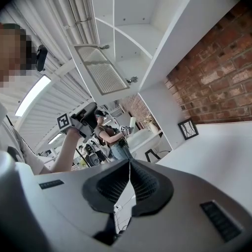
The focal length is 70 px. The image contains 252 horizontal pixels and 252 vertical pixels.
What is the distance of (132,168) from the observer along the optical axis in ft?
0.316

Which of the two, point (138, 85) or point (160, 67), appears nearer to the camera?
point (160, 67)

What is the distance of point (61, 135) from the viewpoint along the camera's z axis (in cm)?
339.2

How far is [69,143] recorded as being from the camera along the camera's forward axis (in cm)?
27.9

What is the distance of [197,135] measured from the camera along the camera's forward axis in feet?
1.400

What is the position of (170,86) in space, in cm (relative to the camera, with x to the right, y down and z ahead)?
(37.9, -33.3, 52.2)

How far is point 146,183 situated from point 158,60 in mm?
363

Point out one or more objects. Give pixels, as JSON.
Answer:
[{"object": "door", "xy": [102, 70]}]

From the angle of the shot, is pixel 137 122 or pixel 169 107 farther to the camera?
pixel 137 122

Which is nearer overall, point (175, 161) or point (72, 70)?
point (175, 161)

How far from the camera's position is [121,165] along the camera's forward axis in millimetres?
91

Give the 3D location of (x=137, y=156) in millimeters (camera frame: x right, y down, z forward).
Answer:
(174, 449, 1048)

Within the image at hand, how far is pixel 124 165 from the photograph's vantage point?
9.5 cm

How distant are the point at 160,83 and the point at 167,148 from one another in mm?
804

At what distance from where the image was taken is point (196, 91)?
13.60 inches

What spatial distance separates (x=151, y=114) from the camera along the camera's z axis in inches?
47.13

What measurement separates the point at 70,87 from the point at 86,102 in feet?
3.940

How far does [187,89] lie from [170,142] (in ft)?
1.349
